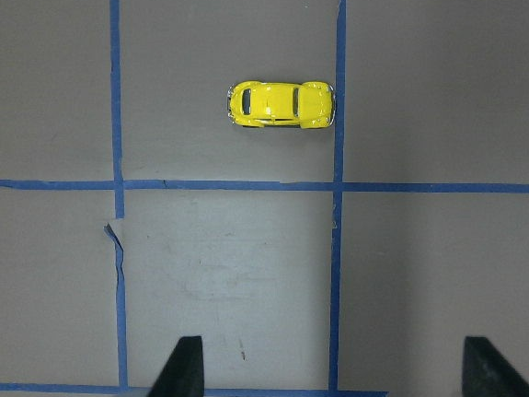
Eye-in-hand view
How much should the claw move across and up or down to aim at the car? -> Left by 5.3 cm / up by 11.6 cm.
How much further along its pointing direction must the tool tip go to reach the level of the car? -> 28.4 cm.
